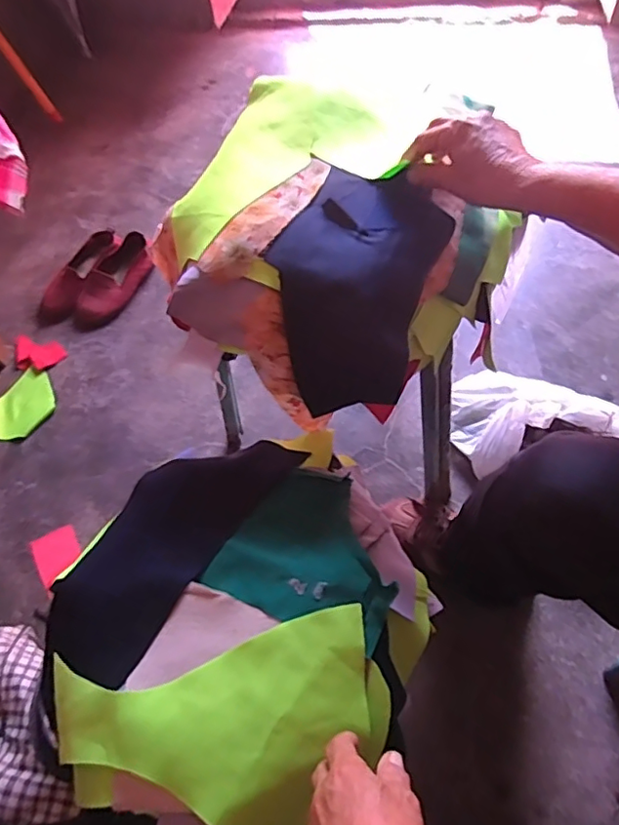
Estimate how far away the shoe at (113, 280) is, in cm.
108.7
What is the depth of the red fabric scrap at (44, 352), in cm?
104.2
